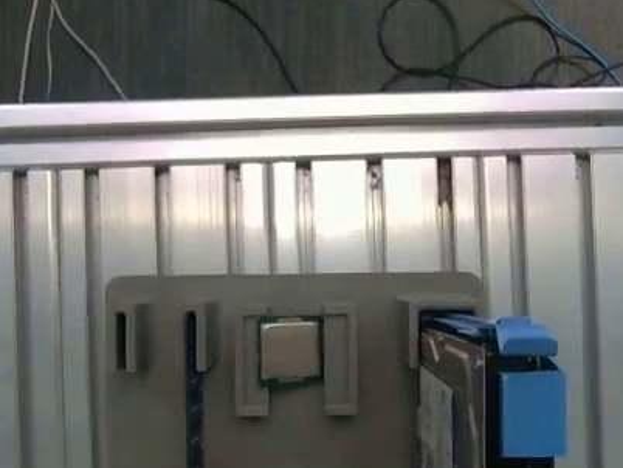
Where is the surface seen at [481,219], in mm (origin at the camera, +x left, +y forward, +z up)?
(-97, 351, 8)

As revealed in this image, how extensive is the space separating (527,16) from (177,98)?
70.8 centimetres

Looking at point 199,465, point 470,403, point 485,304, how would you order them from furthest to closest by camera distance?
1. point 485,304
2. point 199,465
3. point 470,403

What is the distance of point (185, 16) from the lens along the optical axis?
48.72 inches

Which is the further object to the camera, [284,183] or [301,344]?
[284,183]

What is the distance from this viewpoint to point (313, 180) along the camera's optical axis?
0.352 meters

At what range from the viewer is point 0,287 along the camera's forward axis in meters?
0.349

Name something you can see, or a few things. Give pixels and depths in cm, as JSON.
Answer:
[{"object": "disk", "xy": [447, 423], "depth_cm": 23.6}]

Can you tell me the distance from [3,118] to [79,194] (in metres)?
0.060

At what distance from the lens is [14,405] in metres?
0.343

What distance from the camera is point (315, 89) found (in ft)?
4.008

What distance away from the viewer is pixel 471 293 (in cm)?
33.6

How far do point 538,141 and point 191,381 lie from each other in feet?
0.769

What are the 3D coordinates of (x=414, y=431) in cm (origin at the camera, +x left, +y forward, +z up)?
(-5.6, 32.7, -10.7)

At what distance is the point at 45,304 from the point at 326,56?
0.975m

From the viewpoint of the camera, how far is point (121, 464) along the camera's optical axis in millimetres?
332

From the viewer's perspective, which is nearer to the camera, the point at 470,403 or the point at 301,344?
the point at 470,403

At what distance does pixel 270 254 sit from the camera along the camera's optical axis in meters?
0.350
